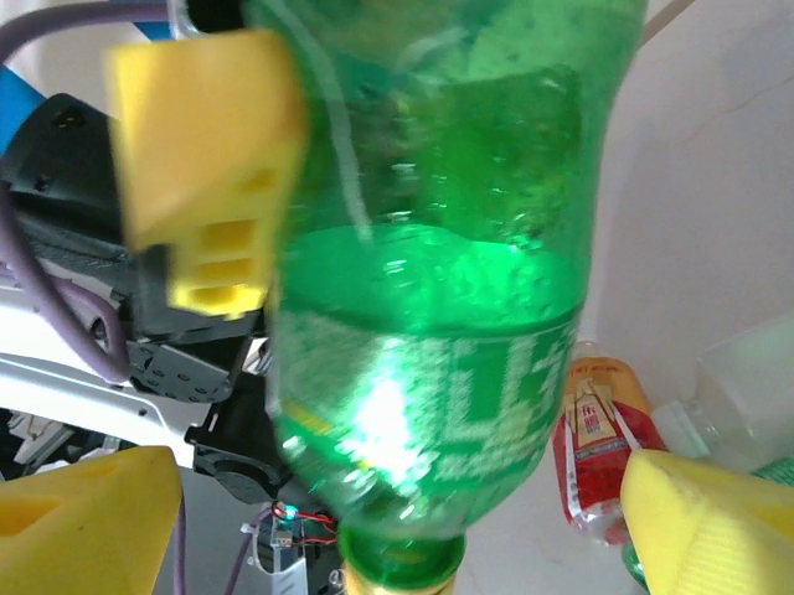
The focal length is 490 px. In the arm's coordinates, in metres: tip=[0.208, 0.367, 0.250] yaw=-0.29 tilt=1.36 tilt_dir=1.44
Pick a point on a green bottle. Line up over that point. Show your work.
Green bottle: pixel (434, 310)
Going straight down, the gripper lands at: (401, 471)
Offset right in the picture ≈ 0.030 m
Offset up in the picture ≈ 0.000 m
Picture right, in the arm's axes = (cos(yaw), sin(yaw)) = (cos(-0.29), sin(-0.29)) = (0.958, -0.286)
Picture up, in the arm's axes = (-sin(yaw), cos(yaw)) = (0.286, 0.958)
Move = offset right · picture right + offset up · picture up = 0.030 · (0.958, -0.286) + 0.000 · (0.286, 0.958) = (0.029, -0.009) m
Target = tip + move = (0.208, 0.367) + (0.029, -0.009) = (0.237, 0.358) m
Distance to move = √(0.029² + (-0.009)²) = 0.030 m
Lined up already (within 0.02 m)? 0.030 ≥ 0.02, so no
